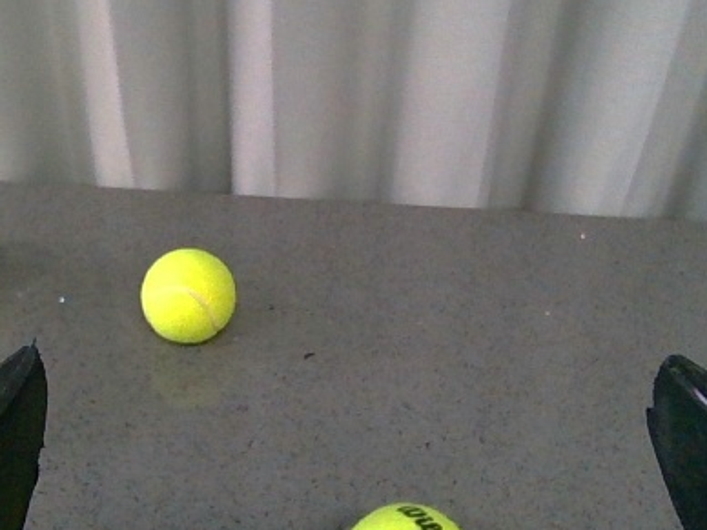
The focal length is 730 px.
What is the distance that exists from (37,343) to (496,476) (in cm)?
32.5

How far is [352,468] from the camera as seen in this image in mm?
444

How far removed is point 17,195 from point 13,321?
202 millimetres

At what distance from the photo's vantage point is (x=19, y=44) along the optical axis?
64.9cm

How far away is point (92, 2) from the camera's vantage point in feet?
1.952

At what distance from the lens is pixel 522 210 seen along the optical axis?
73.0 cm

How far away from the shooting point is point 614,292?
62.2 cm

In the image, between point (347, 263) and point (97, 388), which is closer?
point (97, 388)

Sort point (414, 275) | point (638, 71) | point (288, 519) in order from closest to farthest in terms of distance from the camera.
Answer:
point (288, 519) < point (414, 275) < point (638, 71)

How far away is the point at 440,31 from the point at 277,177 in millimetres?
203

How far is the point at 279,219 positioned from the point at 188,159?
123 mm

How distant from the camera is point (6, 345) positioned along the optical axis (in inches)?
19.92

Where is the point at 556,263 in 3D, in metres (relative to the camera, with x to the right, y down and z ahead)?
(0.175, -0.003, 0.652)

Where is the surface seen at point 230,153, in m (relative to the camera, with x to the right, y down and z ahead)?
(-0.123, -0.111, 0.714)

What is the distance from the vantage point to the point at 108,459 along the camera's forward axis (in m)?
0.431

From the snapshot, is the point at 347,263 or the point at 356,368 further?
the point at 347,263

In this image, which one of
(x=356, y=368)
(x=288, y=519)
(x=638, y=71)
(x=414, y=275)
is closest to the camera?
(x=288, y=519)

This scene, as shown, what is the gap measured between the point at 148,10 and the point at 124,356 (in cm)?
30.7

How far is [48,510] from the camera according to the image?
399 mm

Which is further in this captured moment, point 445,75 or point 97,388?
point 445,75

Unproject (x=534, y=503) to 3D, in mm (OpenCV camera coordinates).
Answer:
(101, 135, 434)

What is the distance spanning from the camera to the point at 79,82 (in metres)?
0.663

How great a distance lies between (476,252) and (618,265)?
0.122 metres
